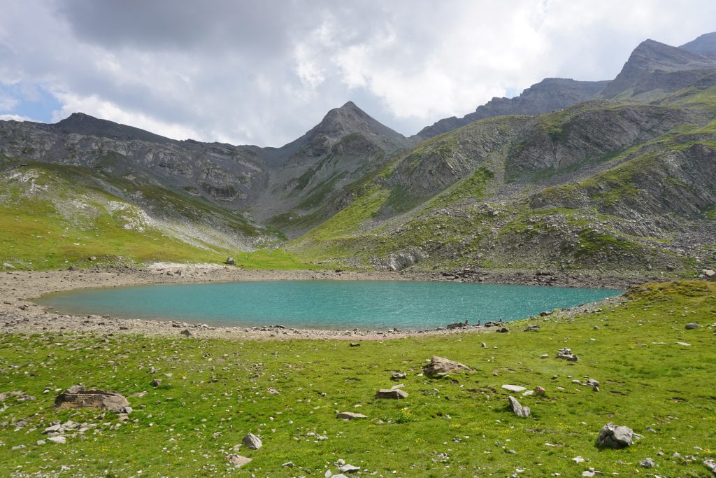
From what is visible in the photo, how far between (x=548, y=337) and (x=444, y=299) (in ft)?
132

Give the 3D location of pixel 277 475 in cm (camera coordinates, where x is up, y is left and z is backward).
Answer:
(-870, 297, -1265)

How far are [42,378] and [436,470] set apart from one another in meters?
25.6

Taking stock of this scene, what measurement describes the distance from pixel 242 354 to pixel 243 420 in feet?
39.9

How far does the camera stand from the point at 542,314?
43.4 metres

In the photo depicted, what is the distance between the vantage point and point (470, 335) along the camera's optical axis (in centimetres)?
3591

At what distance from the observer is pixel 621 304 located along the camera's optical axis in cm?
4034

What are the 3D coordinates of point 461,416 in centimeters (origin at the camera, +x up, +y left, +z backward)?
(-862, -503, -1675)

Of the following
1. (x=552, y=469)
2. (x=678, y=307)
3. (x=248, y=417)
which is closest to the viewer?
(x=552, y=469)

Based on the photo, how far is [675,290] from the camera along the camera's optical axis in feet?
128

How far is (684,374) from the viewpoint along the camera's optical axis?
19.8m

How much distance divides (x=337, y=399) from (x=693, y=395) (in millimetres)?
18327

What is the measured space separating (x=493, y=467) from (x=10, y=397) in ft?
85.1

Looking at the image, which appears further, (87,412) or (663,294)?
(663,294)

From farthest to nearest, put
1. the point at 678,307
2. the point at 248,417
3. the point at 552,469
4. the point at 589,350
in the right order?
the point at 678,307 → the point at 589,350 → the point at 248,417 → the point at 552,469

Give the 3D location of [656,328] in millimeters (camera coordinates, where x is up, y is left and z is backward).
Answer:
(-7919, -26386, -30406)

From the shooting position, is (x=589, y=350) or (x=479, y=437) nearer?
(x=479, y=437)

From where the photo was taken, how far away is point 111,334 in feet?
114

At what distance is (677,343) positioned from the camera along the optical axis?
25.4 m

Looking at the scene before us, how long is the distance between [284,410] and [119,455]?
7.26 meters

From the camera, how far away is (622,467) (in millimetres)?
11812

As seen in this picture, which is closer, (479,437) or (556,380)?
(479,437)

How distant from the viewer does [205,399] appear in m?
19.9
